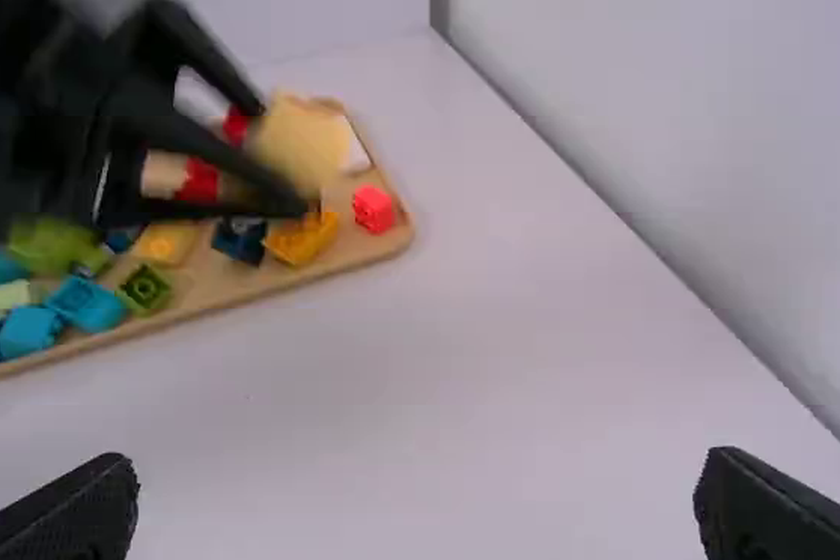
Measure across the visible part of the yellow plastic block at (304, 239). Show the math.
True size: about 6.0 cm
Edge pixels: (269, 251), (337, 230)
Apparent size = sqrt((337 - 269)^2 + (251 - 230)^2) = 71 px
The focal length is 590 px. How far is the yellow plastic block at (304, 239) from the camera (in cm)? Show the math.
Depth = focal length * true size / apparent size = 590 * 6.0 / 71 = 49.9 cm
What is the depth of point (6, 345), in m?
0.424
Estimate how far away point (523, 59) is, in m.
0.666
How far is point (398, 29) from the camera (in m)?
0.806
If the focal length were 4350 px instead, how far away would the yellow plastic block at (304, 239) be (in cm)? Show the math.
Depth = focal length * true size / apparent size = 4350 * 6.0 / 71 = 367.6 cm
